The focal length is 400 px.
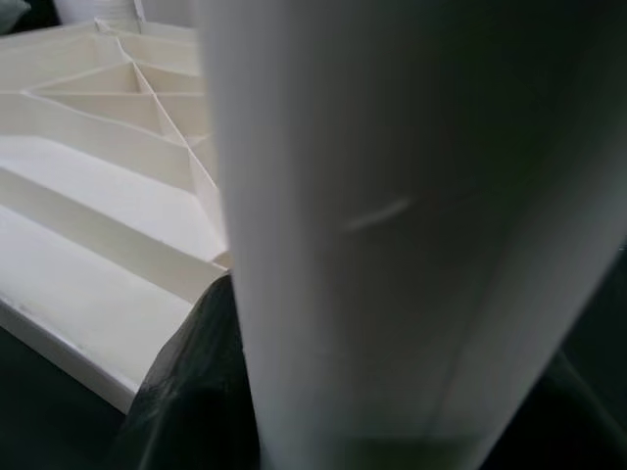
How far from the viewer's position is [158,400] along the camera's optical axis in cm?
5.6

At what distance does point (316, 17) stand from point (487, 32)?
0.061 feet

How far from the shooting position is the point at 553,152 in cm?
4.9

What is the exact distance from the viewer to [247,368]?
0.062 metres

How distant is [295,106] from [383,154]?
0.041 ft

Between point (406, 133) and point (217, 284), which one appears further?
point (217, 284)

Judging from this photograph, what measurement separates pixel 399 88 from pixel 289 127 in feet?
0.047

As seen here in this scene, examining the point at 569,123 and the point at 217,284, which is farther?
the point at 217,284

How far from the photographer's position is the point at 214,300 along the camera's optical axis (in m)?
0.067

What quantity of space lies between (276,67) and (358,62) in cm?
1.0

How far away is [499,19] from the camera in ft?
0.138

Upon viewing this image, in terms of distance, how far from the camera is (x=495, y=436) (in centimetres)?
6.1

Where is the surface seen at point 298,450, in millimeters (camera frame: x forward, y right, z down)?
(60, -2, 34)

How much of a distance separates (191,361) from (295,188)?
0.030 m

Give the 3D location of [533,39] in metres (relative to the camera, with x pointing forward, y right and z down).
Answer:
(0.043, 0.024, -0.021)

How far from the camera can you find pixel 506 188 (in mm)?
50

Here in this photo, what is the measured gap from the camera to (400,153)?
0.158ft

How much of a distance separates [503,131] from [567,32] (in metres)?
0.012

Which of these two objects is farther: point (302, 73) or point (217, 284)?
point (217, 284)

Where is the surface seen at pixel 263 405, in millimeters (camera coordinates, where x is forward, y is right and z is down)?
(62, -8, 27)

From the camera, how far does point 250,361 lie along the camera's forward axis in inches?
2.44
